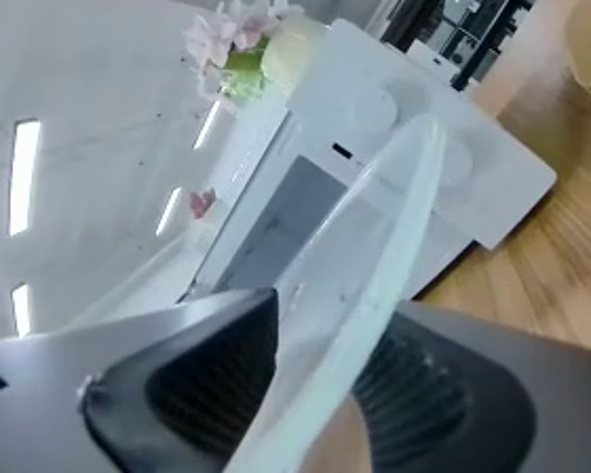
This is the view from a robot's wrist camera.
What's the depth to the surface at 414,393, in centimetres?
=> 8.5 centimetres.
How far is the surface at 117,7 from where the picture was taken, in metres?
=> 2.044 metres.
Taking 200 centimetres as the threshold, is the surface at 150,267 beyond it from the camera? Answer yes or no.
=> Yes.
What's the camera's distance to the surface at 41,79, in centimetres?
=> 197.9 centimetres.
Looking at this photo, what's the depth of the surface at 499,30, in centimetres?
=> 61.4 centimetres.
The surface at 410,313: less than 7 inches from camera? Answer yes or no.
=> Yes.
